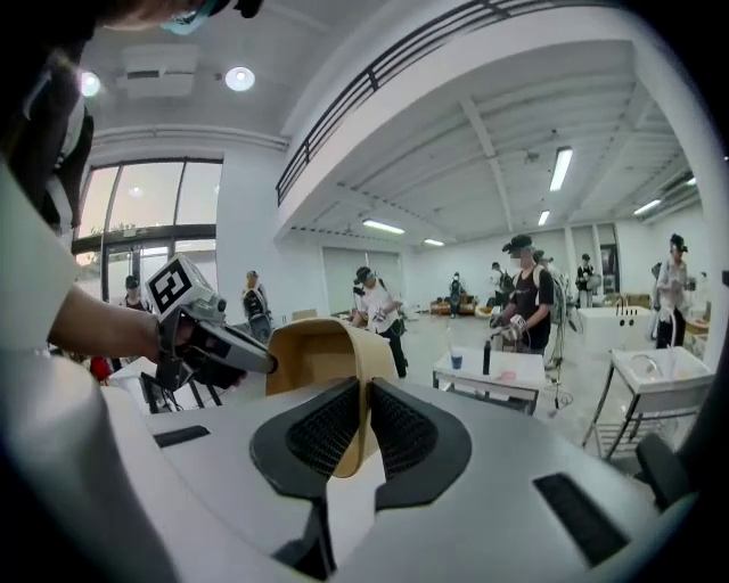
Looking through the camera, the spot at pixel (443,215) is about 3.71 m away.
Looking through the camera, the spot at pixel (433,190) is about 2.59 m away.
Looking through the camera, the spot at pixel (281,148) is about 3.17 m away.
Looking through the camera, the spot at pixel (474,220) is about 3.93 m away.
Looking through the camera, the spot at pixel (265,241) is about 3.29 m away.
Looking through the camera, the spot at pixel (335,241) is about 4.48 m away.
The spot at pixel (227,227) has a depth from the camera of 2.76 m.
